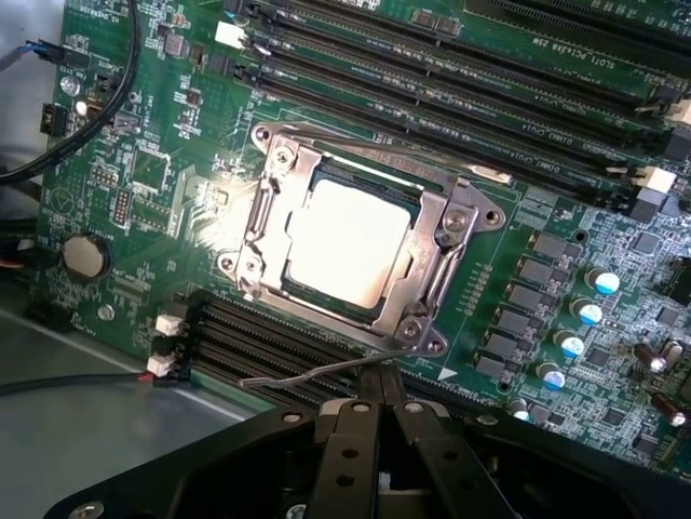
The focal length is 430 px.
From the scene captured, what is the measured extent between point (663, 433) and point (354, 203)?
0.495 feet

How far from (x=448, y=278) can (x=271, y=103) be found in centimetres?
9.6

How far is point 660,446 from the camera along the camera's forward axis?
0.166 m

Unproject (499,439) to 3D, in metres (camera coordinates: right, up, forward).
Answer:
(0.035, -0.040, 0.096)

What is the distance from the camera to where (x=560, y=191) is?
0.149 metres

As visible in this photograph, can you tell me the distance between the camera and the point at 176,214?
0.600ft

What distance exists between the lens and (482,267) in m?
0.163

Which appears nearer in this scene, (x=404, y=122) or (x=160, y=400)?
(x=404, y=122)

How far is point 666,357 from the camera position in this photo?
0.156 meters

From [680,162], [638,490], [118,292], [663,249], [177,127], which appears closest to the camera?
[638,490]

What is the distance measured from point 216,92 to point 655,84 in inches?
6.15

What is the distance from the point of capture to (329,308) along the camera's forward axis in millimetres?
175

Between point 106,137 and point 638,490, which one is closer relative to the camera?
point 638,490

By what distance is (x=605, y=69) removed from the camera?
140 mm

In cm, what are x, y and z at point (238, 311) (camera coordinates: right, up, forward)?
(-4.6, -2.1, 18.5)

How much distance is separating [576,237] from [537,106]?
49 mm

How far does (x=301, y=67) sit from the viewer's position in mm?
156
